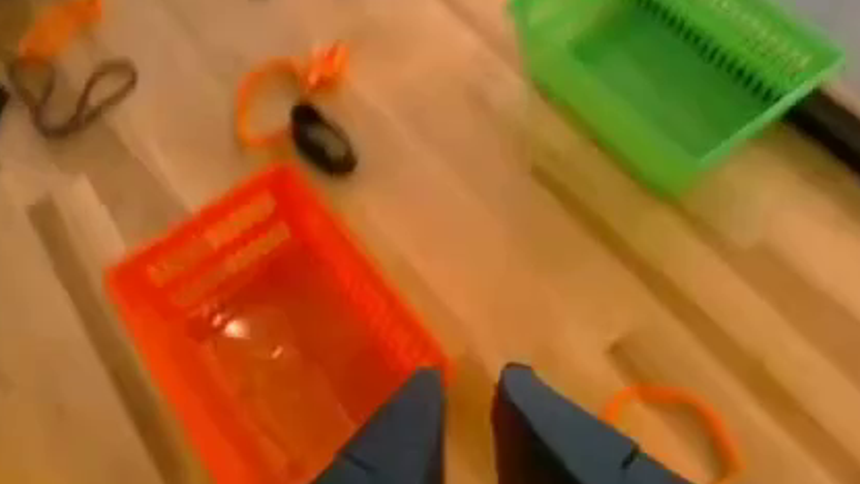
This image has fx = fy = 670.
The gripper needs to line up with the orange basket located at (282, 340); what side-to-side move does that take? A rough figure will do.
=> 8 cm left.
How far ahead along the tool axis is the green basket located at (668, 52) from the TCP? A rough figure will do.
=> 35 cm.
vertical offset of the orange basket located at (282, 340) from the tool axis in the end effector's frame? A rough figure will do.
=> 10 cm down.
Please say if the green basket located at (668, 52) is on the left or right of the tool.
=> Right.
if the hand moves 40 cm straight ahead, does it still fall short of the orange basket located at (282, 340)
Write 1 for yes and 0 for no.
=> 0
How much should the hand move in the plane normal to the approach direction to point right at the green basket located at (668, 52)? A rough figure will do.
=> 15 cm right, 4 cm up.
